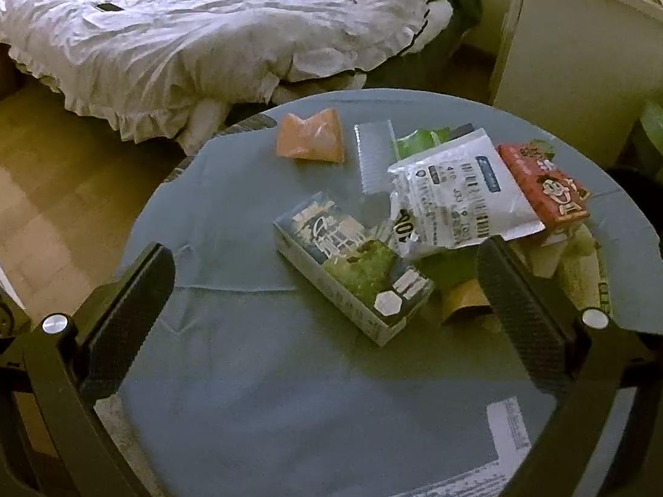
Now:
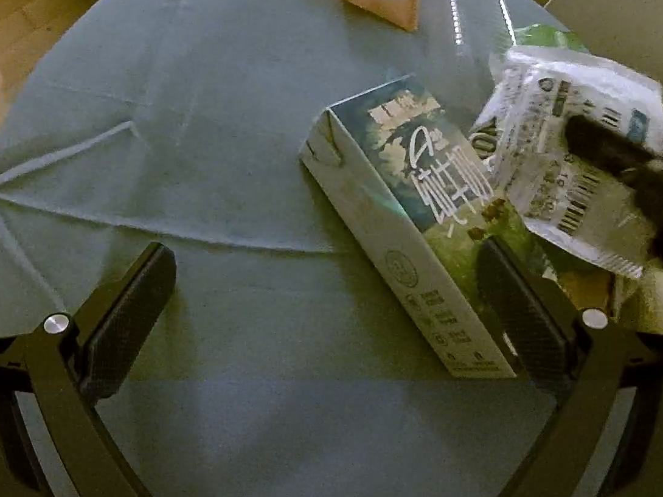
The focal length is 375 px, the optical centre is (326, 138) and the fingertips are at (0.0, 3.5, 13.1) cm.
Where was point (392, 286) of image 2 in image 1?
[329, 299]
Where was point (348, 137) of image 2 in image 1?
[283, 232]
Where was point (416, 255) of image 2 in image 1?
[324, 277]
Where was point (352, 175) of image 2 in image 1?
[294, 249]
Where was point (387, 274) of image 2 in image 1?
[325, 293]
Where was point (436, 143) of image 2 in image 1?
[329, 223]
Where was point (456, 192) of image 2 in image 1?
[340, 243]
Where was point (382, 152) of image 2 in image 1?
[299, 234]
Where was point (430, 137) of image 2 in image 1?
[325, 221]
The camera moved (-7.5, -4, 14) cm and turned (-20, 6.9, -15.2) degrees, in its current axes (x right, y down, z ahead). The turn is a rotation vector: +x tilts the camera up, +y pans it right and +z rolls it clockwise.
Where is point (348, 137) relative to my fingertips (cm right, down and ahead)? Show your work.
Match in image 1: (283, 232)
Lens distortion: small
With the camera's turn undone = (283, 232) rotated by (20, -6.9, 15.2) degrees = (232, 80)
Shift in x = 232 - 348 = -116 px
Pixels from centre = 232 - 326 = -94 px
Depth = (focal length * move right - pixels from centre * move ahead) / shift = (375 * (-7.5) - (-94) * 14) / (-116) = (-2812.5 - (-1316)) / (-116) = -1496.5 / (-116) = 12.9 cm
Right of the camera = (x - centre x) * depth / focal length = (348 - 326) * 12.9 / 375 = 0.8 cm
Down from the camera = (y - centre y) * depth / focal length = (137 - 138) * 12.9 / 375 = 0.0 cm
Offset = (right, down, depth) - fingertips = (0.8, 0.0, 12.9) - (0.0, 3.5, 13.1) = (0.8, -3.5, -0.2) cm
Between the fingers? no
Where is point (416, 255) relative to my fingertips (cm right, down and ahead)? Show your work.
Match in image 1: (324, 277)
Lens distortion: small
With the camera's turn undone = (324, 277) rotated by (20, -6.9, 15.2) degrees = (262, 131)
Shift in x = 262 - 416 = -154 px
Pixels from centre = 262 - 326 = -64 px
Depth = (focal length * move right - pixels from centre * move ahead) / shift = (375 * (-7.5) - (-64) * 14) / (-154) = (-2812.5 - (-896)) / (-154) = -1916.5 / (-154) = 12.4 cm
Right of the camera ≈ 3.1 cm
Down from the camera ≈ 4.1 cm
Offset = (right, down, depth) - fingertips = (3.1, 4.1, 12.4) - (0.0, 3.5, 13.1) = (3.1, 0.6, -0.7) cm
Between the fingers? maybe
